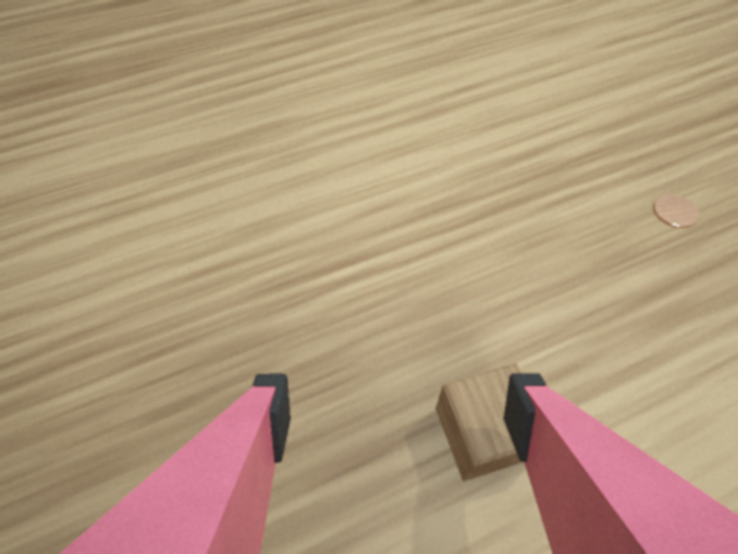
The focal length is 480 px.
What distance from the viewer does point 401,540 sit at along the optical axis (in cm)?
17.1

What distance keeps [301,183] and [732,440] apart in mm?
229

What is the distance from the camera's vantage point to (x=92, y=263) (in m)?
0.241

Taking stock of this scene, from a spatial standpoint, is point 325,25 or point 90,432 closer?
point 90,432

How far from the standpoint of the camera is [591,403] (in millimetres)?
197

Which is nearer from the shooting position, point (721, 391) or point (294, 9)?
point (721, 391)

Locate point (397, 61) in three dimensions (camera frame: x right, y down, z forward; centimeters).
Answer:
(1.9, -14.8, 33.1)

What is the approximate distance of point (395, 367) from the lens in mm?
207

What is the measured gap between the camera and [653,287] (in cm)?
22.7

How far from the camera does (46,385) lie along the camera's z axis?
0.205 m

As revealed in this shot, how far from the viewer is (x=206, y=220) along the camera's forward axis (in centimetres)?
25.5

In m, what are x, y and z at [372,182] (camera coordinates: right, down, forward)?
(0.002, -0.053, 0.268)

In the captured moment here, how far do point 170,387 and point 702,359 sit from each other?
0.749 feet

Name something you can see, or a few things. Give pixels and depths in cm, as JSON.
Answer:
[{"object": "coin", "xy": [675, 211], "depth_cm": 25.0}, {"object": "cube", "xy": [477, 421], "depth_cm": 16.5}]

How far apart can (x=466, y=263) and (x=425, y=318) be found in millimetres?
37

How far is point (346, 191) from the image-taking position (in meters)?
0.265

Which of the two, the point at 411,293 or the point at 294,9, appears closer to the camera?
the point at 411,293

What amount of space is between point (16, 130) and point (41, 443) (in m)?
0.208
